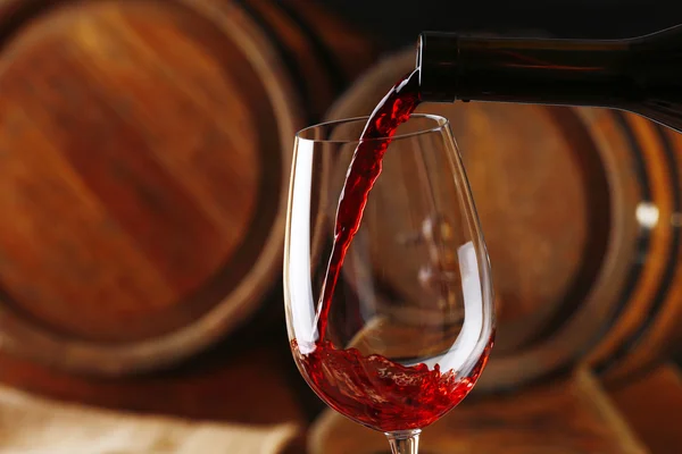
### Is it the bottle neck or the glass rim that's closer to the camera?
The bottle neck

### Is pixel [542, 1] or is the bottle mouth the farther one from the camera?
Pixel [542, 1]

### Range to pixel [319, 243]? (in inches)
24.5 inches

